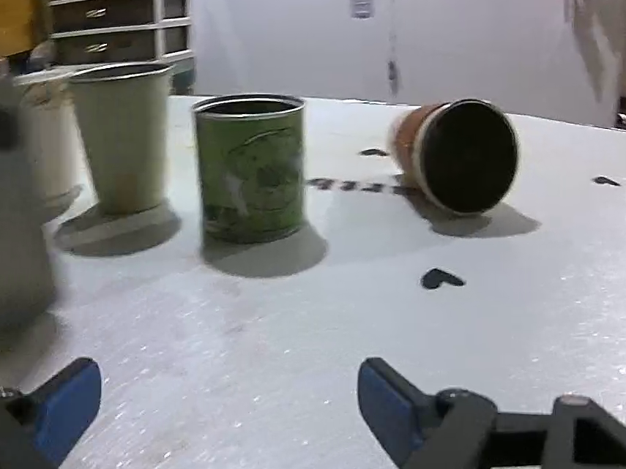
### Depth of the green tin at (248, 134) from the viewer, in cm? Just the number.
31.6

### Hey, how wide's the green tin at (248, 134), in cm? Just the number.
6.5

